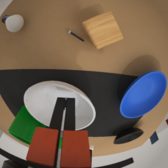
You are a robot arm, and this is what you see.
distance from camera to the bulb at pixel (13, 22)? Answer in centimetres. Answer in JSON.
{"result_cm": 5}
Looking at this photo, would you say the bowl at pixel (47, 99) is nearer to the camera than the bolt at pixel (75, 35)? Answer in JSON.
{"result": false}
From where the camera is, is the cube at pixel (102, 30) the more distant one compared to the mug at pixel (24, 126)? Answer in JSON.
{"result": false}
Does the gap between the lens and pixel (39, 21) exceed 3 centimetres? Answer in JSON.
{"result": true}
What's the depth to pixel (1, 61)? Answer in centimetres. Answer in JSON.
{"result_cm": 10}
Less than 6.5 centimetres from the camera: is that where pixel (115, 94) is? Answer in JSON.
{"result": false}
